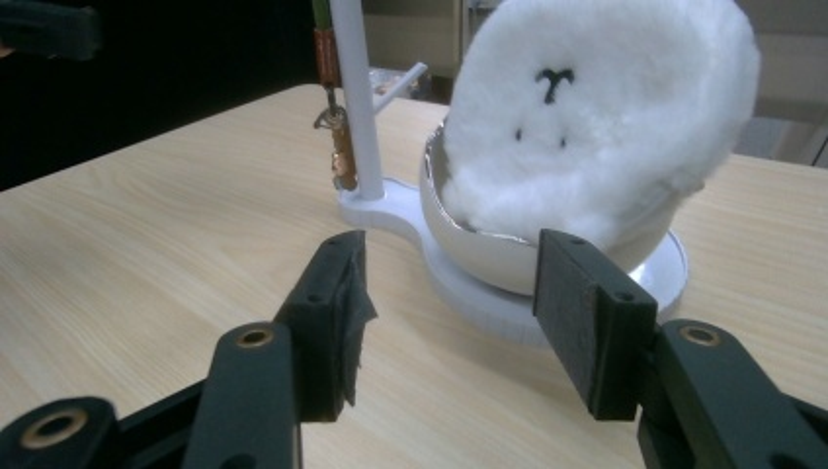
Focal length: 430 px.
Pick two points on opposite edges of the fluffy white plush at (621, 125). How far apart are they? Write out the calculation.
Actual span ≈ 13.8 cm
Edges: (446, 125), (743, 125)
Span in pixels = 743 - 446 = 297 px
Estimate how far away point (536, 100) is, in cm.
20.5
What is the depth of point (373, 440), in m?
0.190
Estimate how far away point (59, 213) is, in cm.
37.1
